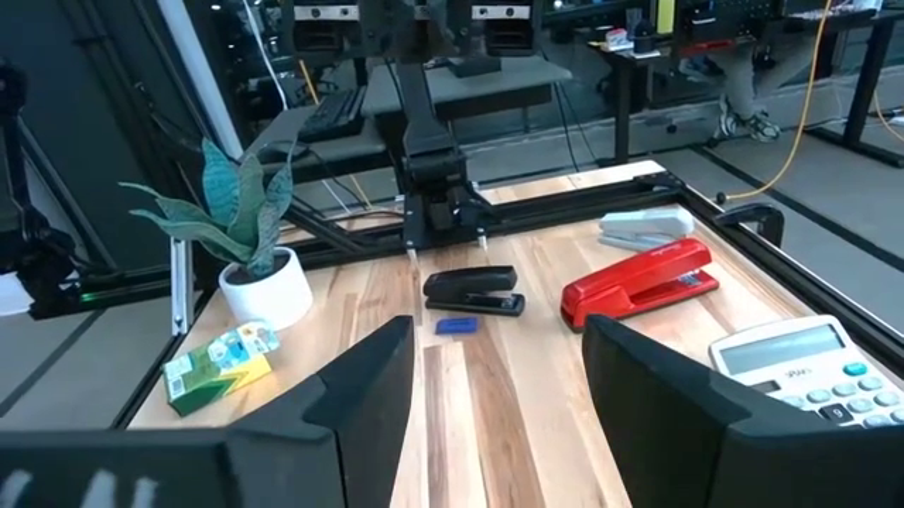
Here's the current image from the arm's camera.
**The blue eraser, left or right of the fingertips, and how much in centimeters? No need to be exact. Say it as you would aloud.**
left two centimetres

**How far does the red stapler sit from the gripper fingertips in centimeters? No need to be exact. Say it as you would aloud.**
forty-three centimetres

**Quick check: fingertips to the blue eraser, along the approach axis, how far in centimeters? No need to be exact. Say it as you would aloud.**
thirty-seven centimetres

